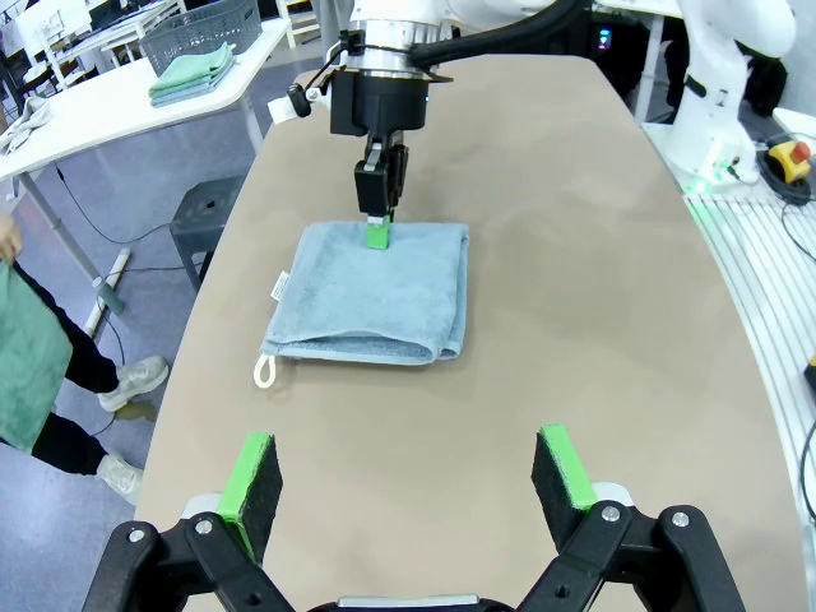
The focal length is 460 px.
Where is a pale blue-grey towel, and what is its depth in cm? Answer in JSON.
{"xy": [371, 290], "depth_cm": 45.8}
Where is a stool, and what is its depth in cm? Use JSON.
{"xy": [204, 217], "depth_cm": 134.6}
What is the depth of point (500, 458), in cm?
35.4
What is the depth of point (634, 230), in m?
0.490
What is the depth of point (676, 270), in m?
0.449
